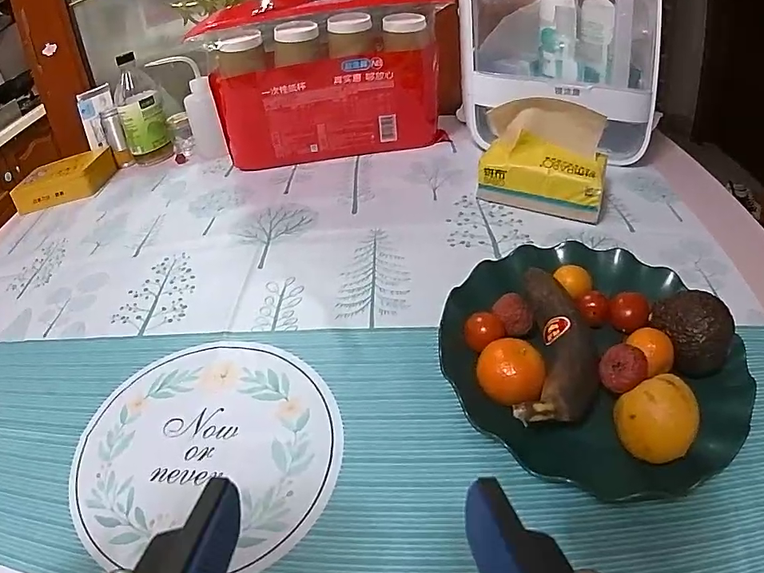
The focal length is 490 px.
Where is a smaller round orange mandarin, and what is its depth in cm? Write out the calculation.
Location: (510, 371)
Endpoints: (475, 372), (546, 372)
Size in the image = 546 - 475 = 71 px
Actual size ≈ 4.4 cm
Distance from the camera = focal length · actual size / size in the image = 490 · 4.4 / 71 = 30.4 cm
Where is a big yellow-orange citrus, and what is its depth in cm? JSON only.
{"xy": [657, 417], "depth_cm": 23.3}
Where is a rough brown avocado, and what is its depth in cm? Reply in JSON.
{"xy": [693, 332], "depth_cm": 26.8}
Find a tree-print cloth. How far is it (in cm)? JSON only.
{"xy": [206, 257], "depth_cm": 47.8}
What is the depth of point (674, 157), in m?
0.564
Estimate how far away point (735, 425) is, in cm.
24.6
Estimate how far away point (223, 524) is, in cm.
10.2
